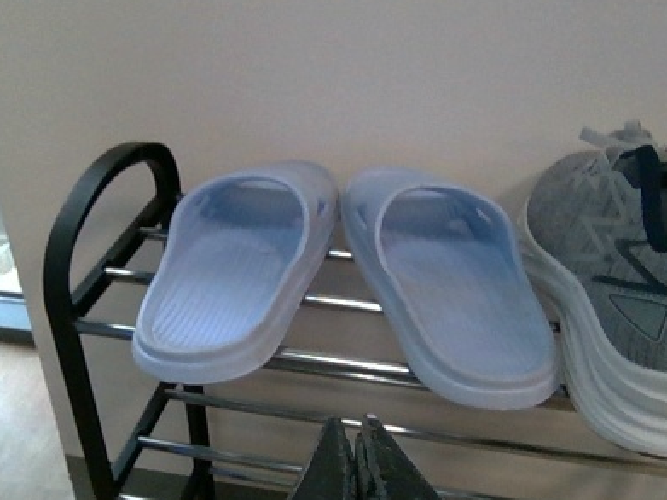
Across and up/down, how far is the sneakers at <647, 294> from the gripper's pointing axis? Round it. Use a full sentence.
Aligning the claw with the sneakers at <647, 294> in the gripper's frame takes 0.15 m right and 0.08 m down.

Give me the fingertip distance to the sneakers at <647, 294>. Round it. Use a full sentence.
The Euclidean distance from the gripper fingertips to the sneakers at <647, 294> is 0.25 m.

